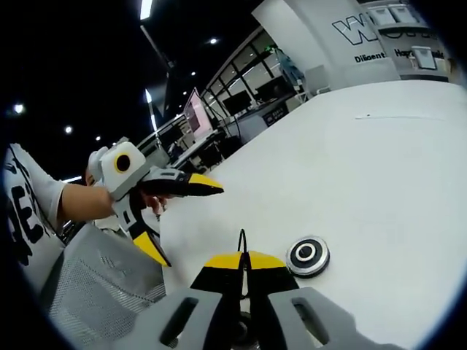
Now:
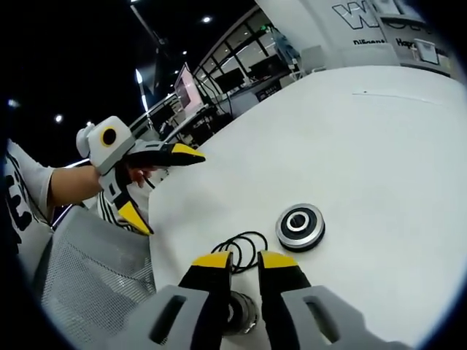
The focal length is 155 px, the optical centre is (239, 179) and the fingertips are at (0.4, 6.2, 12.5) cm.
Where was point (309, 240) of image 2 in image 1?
[316, 268]
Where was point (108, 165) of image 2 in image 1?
[122, 191]
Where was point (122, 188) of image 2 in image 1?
[137, 216]
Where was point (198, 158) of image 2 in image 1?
[216, 189]
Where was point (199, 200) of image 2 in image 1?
[213, 227]
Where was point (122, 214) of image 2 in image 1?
[137, 244]
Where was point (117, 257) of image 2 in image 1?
[129, 277]
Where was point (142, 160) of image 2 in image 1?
[157, 187]
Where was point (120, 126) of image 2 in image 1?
[134, 153]
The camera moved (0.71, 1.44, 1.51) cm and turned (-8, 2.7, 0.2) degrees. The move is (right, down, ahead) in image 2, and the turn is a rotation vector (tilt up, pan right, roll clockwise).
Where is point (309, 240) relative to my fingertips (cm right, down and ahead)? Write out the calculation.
In image 1: (316, 268)
Lens distortion: too large to triangulate
Depth ≈ 10.6 cm
Right of the camera ≈ 5.5 cm
Down from the camera ≈ 4.8 cm
From the fingertips = (right, down, depth) - fingertips = (5.5, 4.8, 10.6) - (0.4, 6.2, 12.5) = (5.1, -1.4, -1.9) cm
Is that point where the fingertips would close? no
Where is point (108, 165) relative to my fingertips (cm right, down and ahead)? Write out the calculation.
In image 1: (122, 191)
Lens distortion: too large to triangulate
Depth ≈ 16.2 cm
Right of the camera ≈ -18.9 cm
Down from the camera ≈ -2.1 cm
From the fingertips = (right, down, depth) - fingertips = (-18.9, -2.1, 16.2) - (0.4, 6.2, 12.5) = (-19.3, -8.3, 3.7) cm
Is that point where the fingertips would close? no
